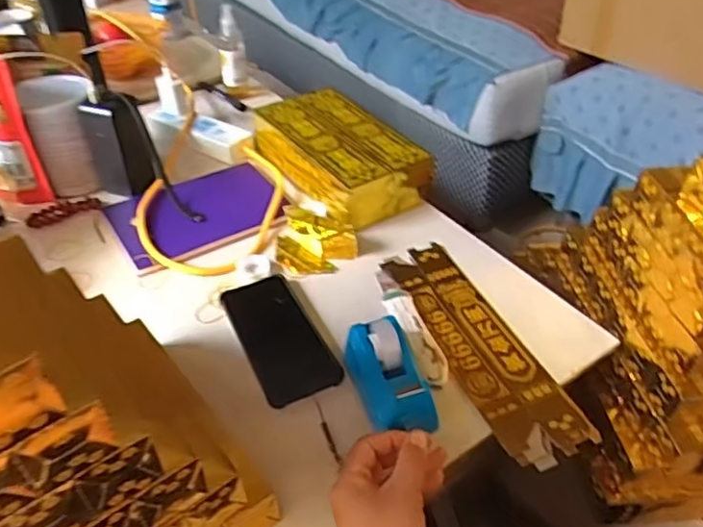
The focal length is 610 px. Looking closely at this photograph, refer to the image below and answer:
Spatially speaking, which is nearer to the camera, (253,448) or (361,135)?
(253,448)

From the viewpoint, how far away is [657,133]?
1.19 meters

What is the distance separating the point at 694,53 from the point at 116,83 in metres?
1.09

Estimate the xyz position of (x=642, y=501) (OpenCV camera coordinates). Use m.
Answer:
(0.291, 0.237, 0.608)

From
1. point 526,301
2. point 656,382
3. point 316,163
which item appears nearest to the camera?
point 656,382

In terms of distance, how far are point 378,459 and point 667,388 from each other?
0.938 feet

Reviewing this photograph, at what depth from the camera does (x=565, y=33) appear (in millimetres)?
1389

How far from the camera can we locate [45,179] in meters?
0.80

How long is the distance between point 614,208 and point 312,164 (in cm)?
36.9

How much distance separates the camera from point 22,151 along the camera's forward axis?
77.3 centimetres

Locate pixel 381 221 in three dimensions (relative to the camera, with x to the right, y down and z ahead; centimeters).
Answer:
(3.9, -5.4, 79.0)

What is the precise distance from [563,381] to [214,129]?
62.0 cm

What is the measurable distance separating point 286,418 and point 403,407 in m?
0.11

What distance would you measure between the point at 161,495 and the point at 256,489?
0.314 feet

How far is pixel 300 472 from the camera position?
51.5 cm

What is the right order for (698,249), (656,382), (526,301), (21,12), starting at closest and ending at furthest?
1. (698,249)
2. (656,382)
3. (526,301)
4. (21,12)

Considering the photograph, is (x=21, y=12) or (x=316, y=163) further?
(x=21, y=12)

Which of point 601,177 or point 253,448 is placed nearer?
point 253,448

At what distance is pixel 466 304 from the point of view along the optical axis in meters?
0.66

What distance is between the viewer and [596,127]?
129.2cm

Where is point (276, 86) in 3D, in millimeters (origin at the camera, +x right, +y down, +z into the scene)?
(-271, -643, 2202)

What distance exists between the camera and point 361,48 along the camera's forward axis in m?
1.66

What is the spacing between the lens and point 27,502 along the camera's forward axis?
1.010 feet
